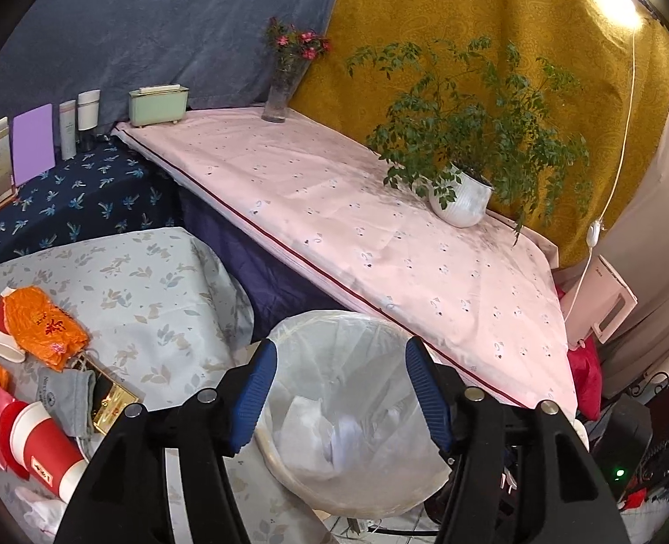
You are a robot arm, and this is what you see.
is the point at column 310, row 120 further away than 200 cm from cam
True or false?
False
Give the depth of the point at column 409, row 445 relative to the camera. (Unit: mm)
313 mm
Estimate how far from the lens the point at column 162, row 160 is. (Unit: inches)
18.9 in
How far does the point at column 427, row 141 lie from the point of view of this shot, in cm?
51.0 cm
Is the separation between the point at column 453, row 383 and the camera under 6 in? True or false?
True
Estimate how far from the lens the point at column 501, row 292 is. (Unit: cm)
47.3 cm
